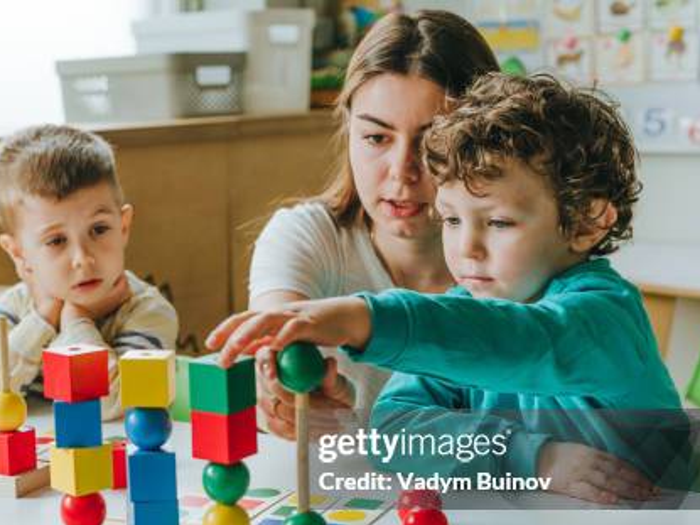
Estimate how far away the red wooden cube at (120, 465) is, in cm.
139.0
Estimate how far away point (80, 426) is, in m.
1.178
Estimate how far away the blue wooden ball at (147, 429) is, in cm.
114.2
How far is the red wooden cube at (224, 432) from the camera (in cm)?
110.0
